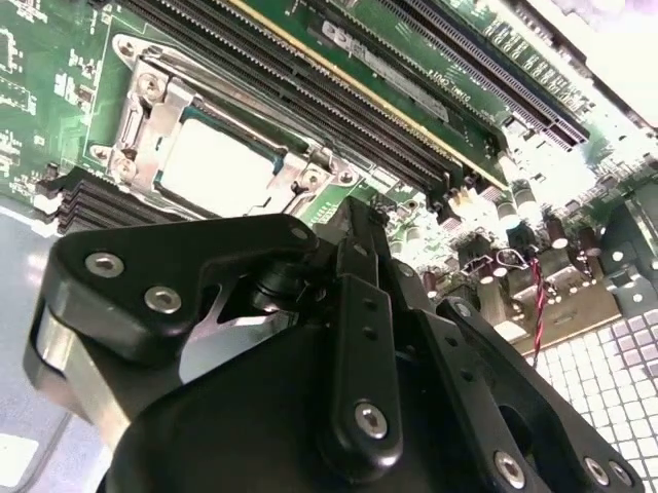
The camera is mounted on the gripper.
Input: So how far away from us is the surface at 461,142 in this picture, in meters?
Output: Looks like 0.127 m.
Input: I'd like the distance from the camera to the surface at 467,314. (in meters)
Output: 0.118 m, roughly.
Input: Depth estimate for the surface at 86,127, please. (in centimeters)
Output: 17.0 cm, roughly.
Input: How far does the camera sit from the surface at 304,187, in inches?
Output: The depth is 6.8 in.
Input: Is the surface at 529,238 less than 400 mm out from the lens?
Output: yes
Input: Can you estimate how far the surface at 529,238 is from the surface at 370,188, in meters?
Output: Estimated: 0.073 m.
